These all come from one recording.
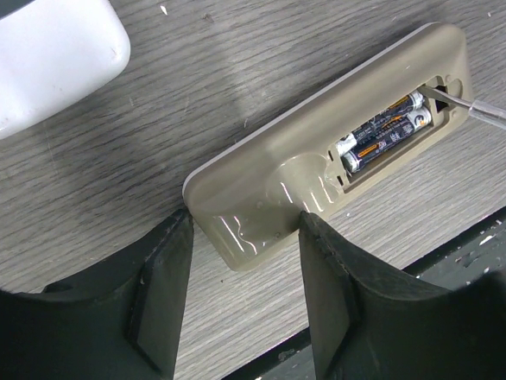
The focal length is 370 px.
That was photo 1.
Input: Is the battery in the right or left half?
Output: right
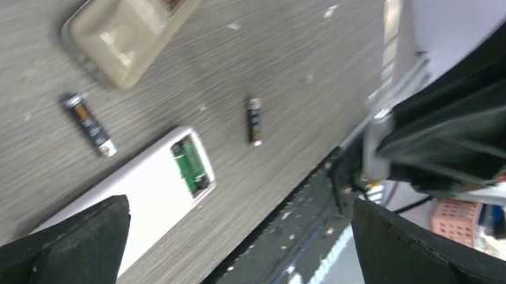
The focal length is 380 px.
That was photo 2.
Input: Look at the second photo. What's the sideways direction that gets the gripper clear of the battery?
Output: right
